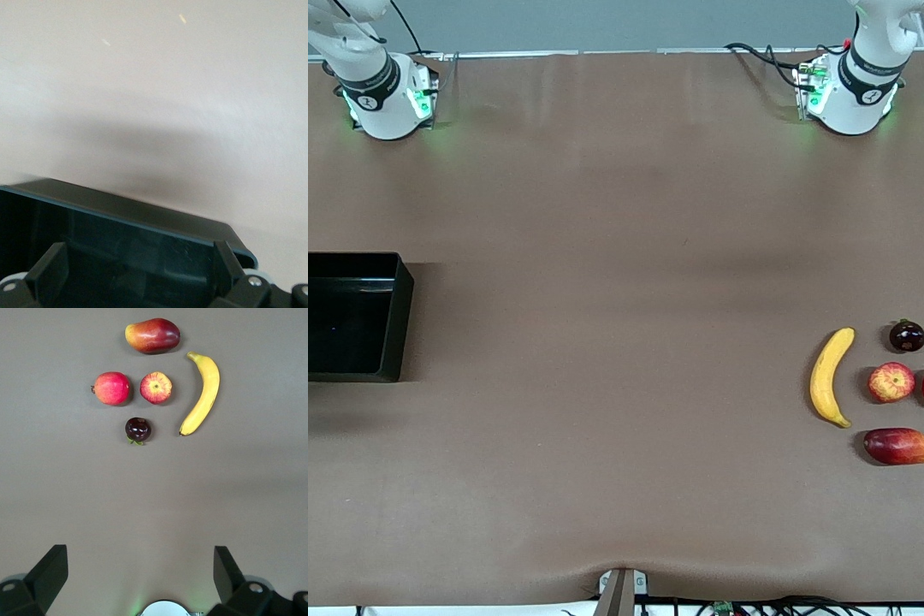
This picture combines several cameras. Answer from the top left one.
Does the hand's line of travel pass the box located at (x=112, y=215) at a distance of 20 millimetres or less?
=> Nope
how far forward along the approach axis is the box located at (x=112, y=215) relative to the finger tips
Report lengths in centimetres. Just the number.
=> 10.0
